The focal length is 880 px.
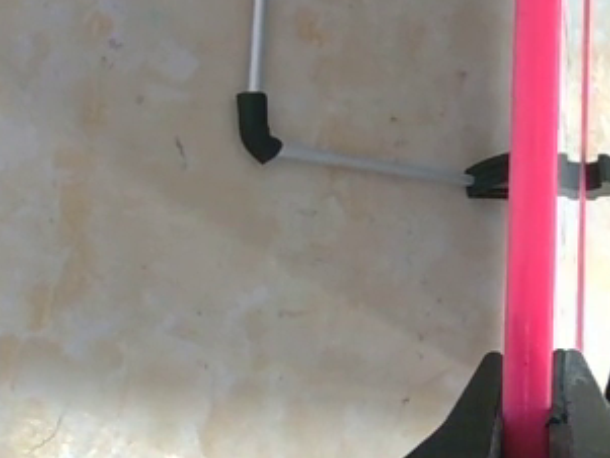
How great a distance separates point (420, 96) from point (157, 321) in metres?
0.143

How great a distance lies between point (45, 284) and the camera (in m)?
0.303

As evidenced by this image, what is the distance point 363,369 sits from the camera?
350 mm

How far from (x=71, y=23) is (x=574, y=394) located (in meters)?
0.246

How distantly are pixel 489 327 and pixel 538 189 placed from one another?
27.4 cm

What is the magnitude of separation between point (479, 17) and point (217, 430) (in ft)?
0.694

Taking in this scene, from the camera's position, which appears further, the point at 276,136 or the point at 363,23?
the point at 363,23

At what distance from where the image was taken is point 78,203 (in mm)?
310

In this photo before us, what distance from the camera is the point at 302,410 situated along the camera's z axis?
0.337 meters

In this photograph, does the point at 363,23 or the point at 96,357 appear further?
the point at 363,23

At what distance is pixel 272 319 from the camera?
33.6cm

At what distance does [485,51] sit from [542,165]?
0.962 ft

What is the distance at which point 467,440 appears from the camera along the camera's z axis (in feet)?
0.347

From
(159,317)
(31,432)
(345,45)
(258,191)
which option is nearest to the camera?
(31,432)

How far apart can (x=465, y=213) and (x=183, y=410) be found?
14.4 centimetres

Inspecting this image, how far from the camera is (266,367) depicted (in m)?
0.333

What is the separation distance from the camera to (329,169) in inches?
13.89

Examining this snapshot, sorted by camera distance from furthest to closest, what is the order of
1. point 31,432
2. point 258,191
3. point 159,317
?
point 258,191 → point 159,317 → point 31,432

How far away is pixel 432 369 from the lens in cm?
36.4

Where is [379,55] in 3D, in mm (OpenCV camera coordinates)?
(32, -72, 369)

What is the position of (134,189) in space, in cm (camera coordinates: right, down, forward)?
(-5.4, -1.3, 31.8)

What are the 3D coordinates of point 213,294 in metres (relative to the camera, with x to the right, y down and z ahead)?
(-0.030, 0.023, 0.327)

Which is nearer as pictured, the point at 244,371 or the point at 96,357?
the point at 96,357
